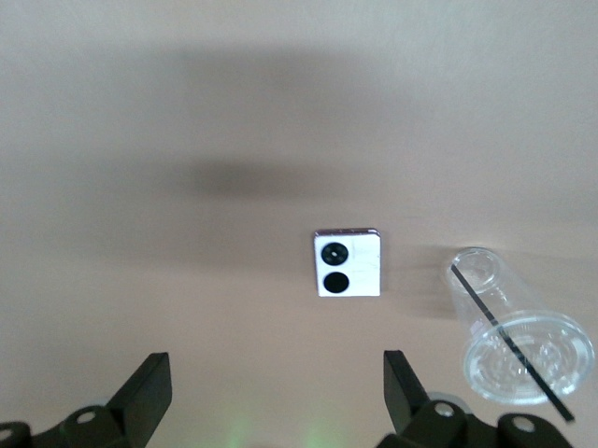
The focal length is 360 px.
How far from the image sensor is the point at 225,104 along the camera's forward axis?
14.49 inches

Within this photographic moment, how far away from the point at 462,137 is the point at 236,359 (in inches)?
16.49

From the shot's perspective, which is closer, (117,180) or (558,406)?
(558,406)

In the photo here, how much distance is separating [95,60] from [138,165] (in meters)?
0.11

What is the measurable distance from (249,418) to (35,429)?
0.42 m

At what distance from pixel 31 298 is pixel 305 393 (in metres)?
0.42

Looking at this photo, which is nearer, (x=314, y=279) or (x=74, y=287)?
(x=314, y=279)

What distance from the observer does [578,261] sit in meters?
0.40

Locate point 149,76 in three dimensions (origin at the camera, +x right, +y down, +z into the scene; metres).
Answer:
(-0.153, -0.151, 0.363)

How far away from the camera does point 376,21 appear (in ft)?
1.05

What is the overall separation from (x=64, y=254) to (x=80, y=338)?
0.15 meters

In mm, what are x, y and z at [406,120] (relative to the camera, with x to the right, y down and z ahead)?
(105, -104, 357)

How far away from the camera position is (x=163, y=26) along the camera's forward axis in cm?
34.1

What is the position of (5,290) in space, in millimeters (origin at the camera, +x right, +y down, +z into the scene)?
(-425, 94, 514)

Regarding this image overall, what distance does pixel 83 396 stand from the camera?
606 mm

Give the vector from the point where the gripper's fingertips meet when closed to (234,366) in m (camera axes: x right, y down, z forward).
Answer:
(-0.088, 0.150, 0.372)

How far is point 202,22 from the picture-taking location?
1.104 ft

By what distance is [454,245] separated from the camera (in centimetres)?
41.2

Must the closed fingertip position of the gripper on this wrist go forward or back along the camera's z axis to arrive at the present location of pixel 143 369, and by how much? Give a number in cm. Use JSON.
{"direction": "back", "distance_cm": 3.1}

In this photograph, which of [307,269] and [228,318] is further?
[228,318]

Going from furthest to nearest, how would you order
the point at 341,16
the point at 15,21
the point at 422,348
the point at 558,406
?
the point at 422,348
the point at 15,21
the point at 341,16
the point at 558,406

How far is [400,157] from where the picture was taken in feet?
1.23

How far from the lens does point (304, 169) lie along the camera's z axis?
39.1 centimetres

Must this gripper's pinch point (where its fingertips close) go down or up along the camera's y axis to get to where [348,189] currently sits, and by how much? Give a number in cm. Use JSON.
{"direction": "up", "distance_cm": 10.0}

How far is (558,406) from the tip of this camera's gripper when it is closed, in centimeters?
24.0

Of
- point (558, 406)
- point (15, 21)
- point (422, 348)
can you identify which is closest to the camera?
point (558, 406)

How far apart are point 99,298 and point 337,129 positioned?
1.316 ft
